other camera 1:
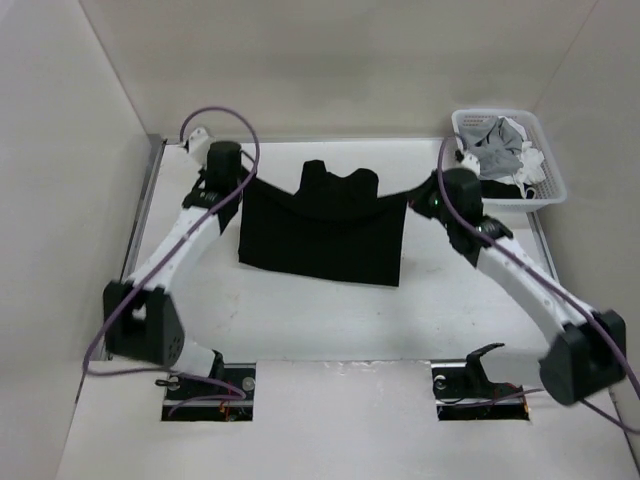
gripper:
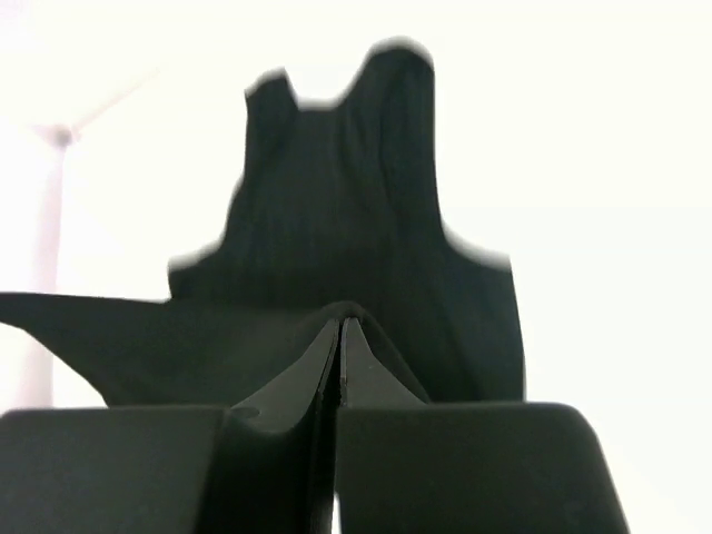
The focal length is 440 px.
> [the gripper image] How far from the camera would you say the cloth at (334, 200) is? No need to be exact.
Estimated at 42cm.
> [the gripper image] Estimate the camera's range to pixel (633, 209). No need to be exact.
The depth is 29cm.
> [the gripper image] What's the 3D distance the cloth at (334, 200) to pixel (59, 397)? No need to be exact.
My estimate is 64cm.
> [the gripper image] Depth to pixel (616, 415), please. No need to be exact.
I'd say 27cm.
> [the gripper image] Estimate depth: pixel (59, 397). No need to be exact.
Maybe 73cm.
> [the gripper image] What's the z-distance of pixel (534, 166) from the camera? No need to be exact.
I'd say 32cm.
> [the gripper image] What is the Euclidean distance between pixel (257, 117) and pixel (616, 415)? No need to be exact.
I get 44cm.
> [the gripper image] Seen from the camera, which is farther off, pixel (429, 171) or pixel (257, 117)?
Pixel (257, 117) is deeper.
